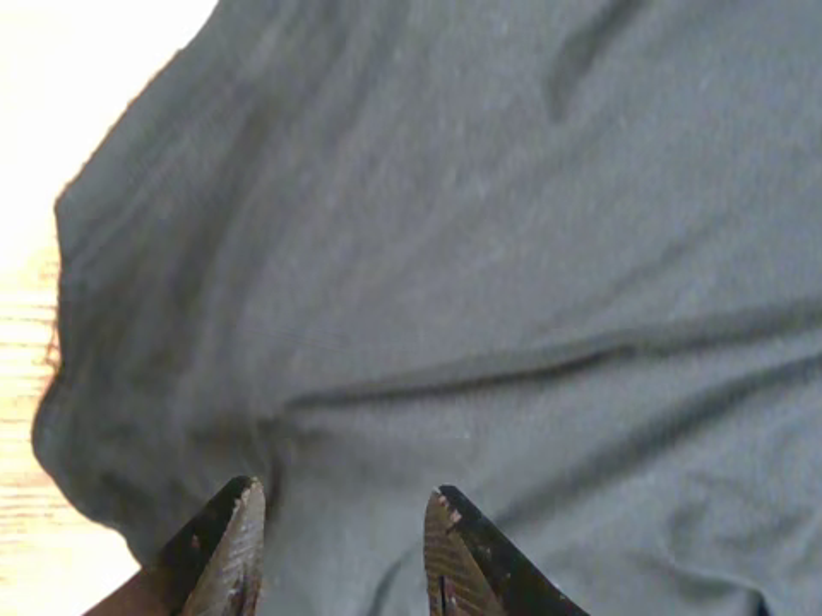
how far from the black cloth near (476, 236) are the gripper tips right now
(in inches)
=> 6.1
